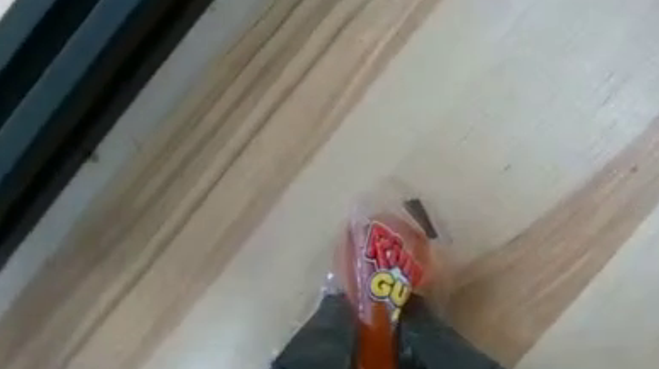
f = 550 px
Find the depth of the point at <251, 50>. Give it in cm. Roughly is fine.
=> Roughly 10 cm from the viewpoint.
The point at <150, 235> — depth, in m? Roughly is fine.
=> Depth: 0.10 m.
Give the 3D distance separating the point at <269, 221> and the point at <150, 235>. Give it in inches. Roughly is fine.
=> They're about 1 in apart.
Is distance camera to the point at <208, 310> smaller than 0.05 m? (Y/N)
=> N
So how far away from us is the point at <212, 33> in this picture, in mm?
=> 101 mm from the camera.
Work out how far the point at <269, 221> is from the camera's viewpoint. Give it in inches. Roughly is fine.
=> Its depth is about 4 in.
